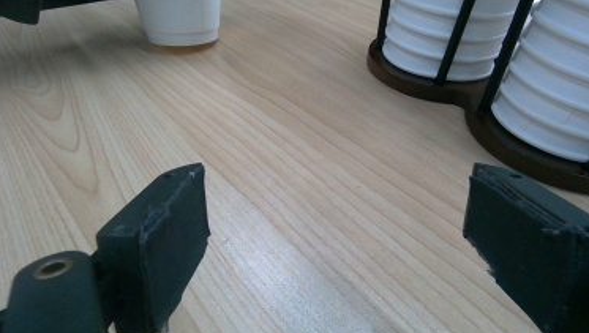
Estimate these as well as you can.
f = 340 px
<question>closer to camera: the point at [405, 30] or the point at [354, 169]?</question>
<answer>the point at [354, 169]</answer>
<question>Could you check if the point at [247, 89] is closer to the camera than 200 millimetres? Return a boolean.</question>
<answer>false</answer>
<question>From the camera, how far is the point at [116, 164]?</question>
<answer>187 millimetres</answer>
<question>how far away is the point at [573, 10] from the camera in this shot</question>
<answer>150 millimetres</answer>
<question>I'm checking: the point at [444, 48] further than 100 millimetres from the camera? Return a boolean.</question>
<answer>true</answer>
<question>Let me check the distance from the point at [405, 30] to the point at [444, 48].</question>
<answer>30 millimetres</answer>
